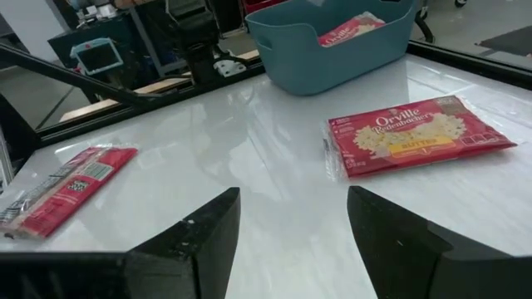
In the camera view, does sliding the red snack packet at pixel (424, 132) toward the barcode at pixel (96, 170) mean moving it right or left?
left
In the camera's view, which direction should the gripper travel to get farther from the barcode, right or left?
right
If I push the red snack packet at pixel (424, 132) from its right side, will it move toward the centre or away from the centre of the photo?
toward the centre
